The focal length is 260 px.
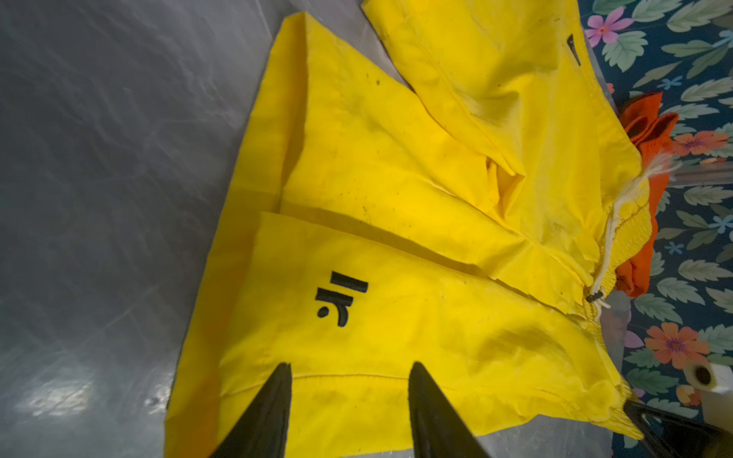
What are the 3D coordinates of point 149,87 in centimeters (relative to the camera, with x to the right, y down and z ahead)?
(-8.7, -5.8, 11.0)

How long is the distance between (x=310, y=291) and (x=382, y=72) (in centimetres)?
13.5

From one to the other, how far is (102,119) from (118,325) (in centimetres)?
7.9

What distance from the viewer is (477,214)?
0.702 ft

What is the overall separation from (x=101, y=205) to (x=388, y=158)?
0.143 metres

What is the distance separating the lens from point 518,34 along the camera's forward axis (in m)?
0.255

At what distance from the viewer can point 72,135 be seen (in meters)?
0.098

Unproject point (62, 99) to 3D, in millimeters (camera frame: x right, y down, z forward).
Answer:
(-109, -47, 96)

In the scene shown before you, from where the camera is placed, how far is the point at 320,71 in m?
0.133

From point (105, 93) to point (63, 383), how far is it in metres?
0.108

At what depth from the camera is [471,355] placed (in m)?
0.211

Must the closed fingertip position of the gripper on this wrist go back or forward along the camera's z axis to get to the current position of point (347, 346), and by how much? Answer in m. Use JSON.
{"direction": "forward", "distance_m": 0.047}

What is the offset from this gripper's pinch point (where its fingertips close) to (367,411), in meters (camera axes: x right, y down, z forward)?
(0.011, 0.056, 0.068)

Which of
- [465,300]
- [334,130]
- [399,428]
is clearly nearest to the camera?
[334,130]

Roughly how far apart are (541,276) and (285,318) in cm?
30.5

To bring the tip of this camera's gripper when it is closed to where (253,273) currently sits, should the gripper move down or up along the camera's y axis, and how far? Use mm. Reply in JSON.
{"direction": "up", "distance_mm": 34}

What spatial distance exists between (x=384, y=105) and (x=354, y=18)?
0.054m

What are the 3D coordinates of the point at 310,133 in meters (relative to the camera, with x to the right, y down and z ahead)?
(-0.022, -0.049, 0.135)

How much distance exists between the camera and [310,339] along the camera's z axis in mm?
126

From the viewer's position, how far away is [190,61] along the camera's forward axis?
0.117 m

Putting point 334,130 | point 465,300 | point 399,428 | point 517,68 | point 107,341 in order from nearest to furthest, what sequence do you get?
point 107,341, point 334,130, point 399,428, point 465,300, point 517,68

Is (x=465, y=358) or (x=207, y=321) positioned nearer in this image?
(x=207, y=321)

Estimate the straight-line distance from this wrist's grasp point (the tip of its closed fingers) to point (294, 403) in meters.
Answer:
0.059

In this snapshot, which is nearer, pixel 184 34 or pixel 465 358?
pixel 184 34

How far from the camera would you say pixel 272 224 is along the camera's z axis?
0.120 meters

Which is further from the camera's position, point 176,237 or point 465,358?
point 465,358

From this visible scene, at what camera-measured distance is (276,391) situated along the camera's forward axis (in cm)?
7.7
